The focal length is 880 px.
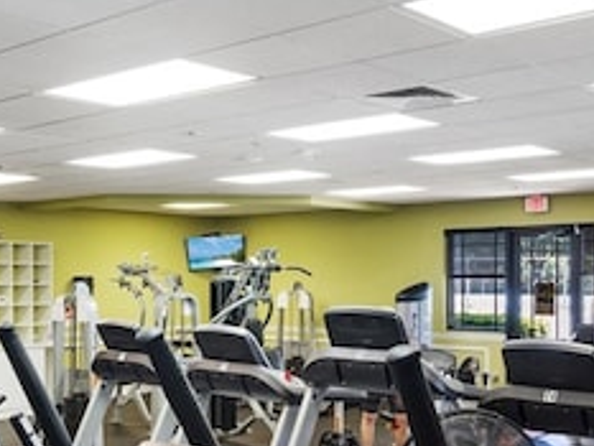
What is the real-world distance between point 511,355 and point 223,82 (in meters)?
2.40

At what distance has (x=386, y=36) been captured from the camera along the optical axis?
13.3 feet

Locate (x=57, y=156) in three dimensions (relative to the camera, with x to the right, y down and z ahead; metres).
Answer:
(-1.94, -0.52, 7.32)

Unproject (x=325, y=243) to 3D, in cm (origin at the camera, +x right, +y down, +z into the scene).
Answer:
(39, 30, 1215)

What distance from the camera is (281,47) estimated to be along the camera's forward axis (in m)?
4.21

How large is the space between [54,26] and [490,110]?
9.28 ft

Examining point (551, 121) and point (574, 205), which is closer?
point (551, 121)

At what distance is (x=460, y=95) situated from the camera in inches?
206

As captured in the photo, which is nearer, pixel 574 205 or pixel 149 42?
pixel 149 42

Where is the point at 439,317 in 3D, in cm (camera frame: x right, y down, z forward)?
(181, 120, 1105)

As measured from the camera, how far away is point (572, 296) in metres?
9.95

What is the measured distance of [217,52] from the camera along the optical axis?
4.30m

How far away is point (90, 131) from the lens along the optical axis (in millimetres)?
6210

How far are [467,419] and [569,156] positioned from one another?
526 centimetres

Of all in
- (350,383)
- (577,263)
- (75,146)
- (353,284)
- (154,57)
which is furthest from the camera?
(353,284)

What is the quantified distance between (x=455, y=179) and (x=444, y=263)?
239 centimetres

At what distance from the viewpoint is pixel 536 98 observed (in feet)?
17.2

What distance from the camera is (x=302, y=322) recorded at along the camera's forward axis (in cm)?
1063

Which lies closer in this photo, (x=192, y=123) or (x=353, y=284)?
(x=192, y=123)

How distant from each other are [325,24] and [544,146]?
141 inches

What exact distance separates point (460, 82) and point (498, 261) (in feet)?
20.2

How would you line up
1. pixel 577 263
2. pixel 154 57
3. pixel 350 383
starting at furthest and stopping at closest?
pixel 577 263 → pixel 154 57 → pixel 350 383

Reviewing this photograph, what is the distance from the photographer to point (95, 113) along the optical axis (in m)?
5.63
